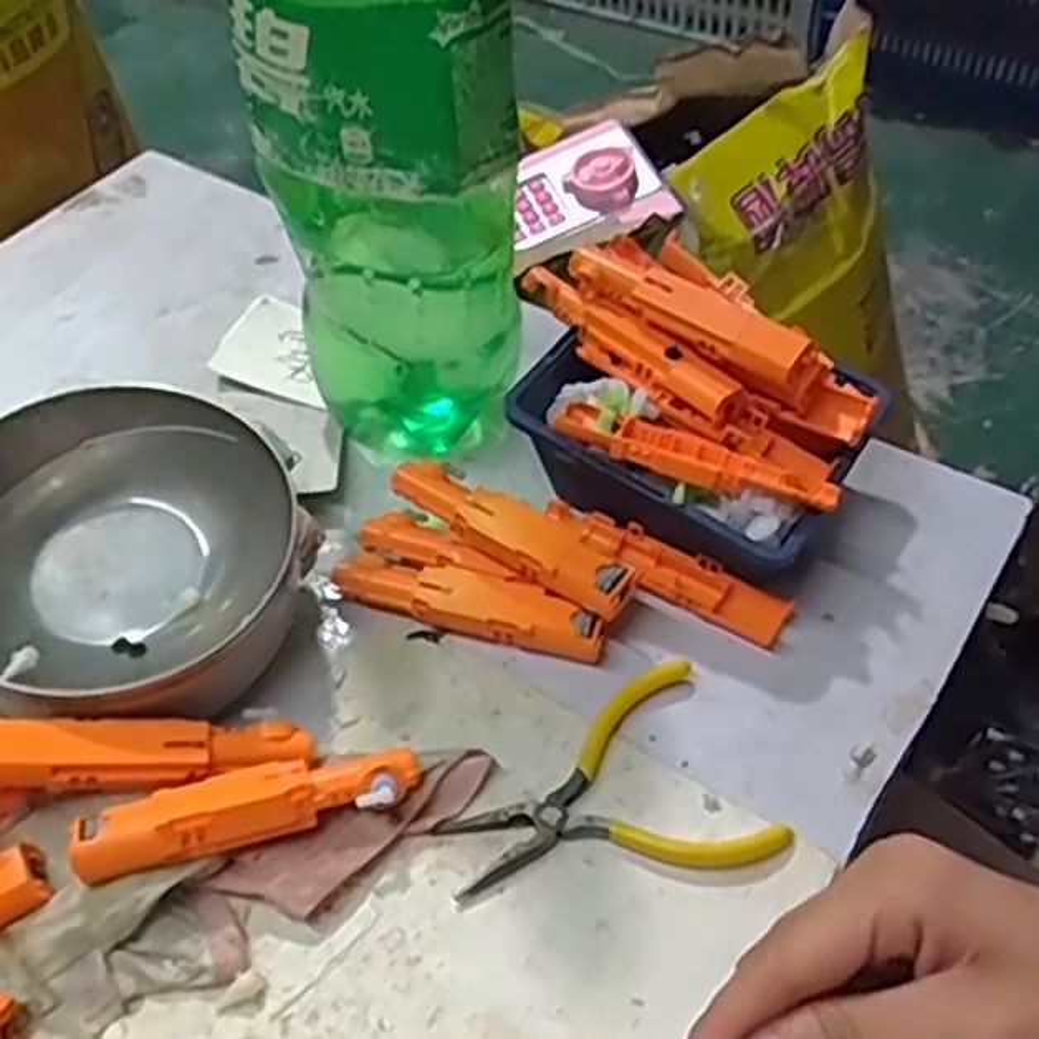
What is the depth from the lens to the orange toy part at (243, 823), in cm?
39.6
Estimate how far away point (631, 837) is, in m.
0.407
